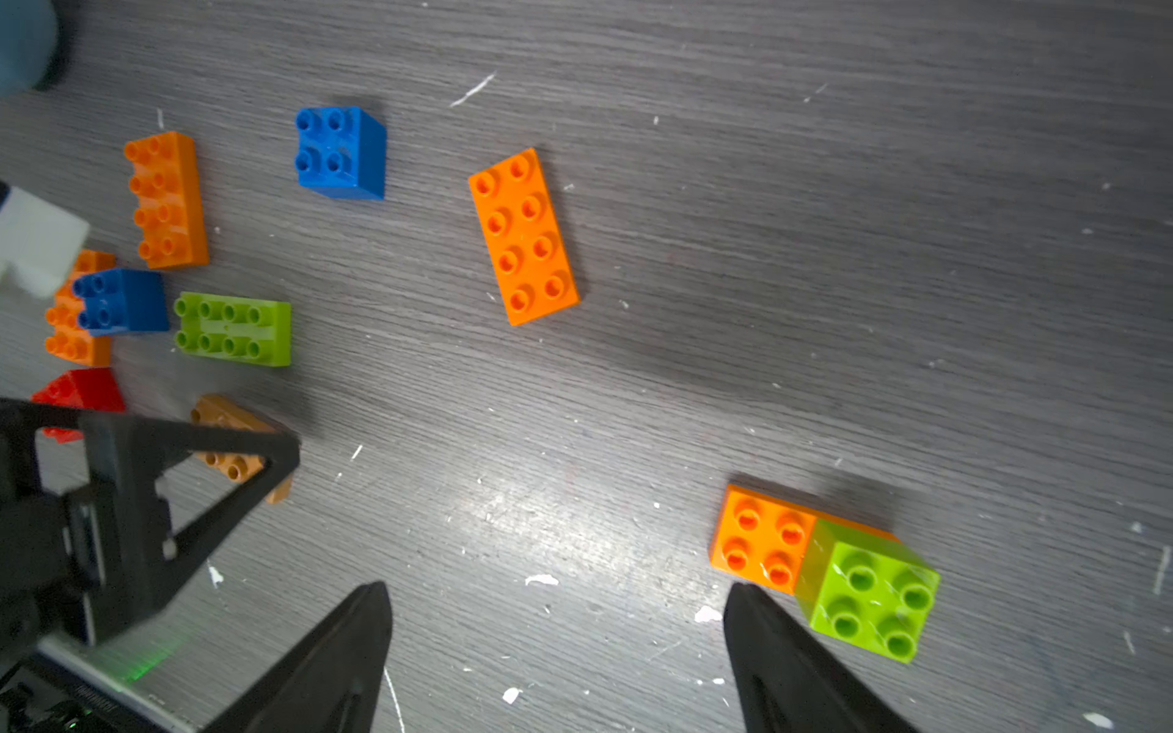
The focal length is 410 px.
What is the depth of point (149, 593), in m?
0.137
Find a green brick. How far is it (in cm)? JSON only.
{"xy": [238, 329], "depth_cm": 21.7}
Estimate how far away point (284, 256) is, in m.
0.217
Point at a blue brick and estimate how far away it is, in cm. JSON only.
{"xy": [339, 161], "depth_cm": 17.6}
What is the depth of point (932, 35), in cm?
14.3
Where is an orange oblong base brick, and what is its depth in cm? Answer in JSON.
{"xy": [511, 194], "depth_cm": 17.4}
